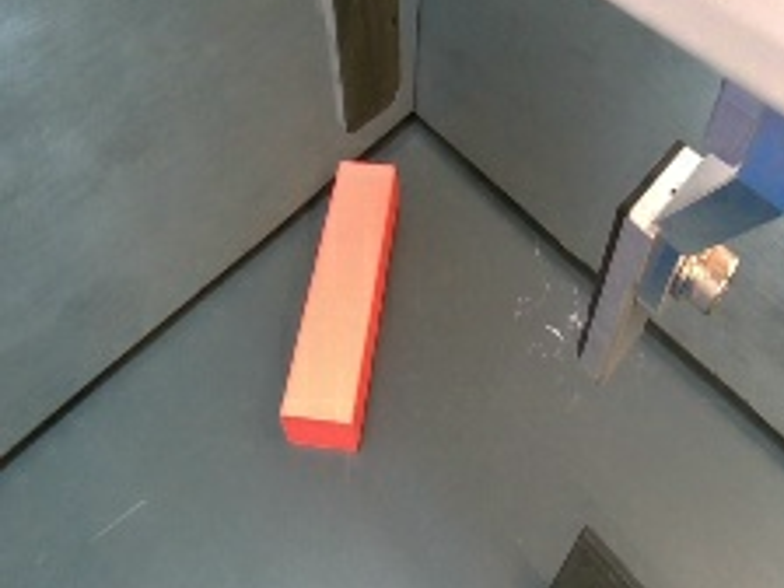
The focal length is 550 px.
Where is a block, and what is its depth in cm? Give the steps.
Position in the image: (323, 400)
Edges: (309, 299), (378, 310)
Apparent size = √((378 − 309)² + (310 − 299)²) = 70 px
Real size ≈ 4.1 cm
Distance from the camera = focal length × real size / apparent size = 550 × 4.1 / 70 = 32.2 cm
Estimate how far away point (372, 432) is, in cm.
31.6
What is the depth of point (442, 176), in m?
0.407
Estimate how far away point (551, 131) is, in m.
0.369
